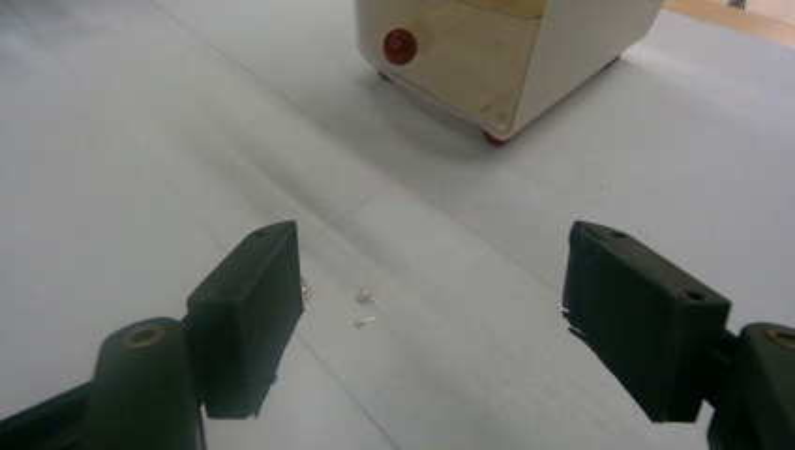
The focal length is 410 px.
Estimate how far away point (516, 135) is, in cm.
24.3
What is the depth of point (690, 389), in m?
0.07
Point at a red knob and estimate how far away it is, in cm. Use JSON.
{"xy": [398, 42], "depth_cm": 20.0}
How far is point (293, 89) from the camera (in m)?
0.28
